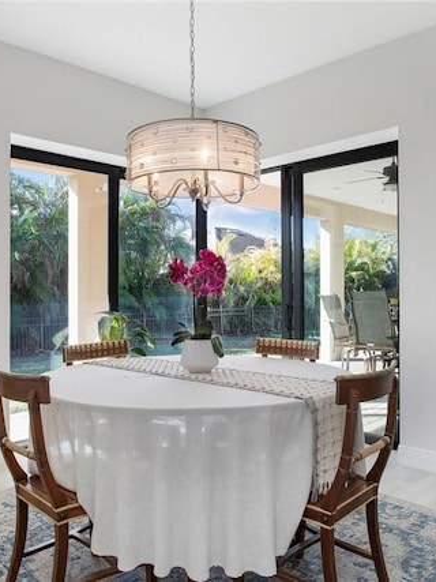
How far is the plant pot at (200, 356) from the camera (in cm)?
223.6
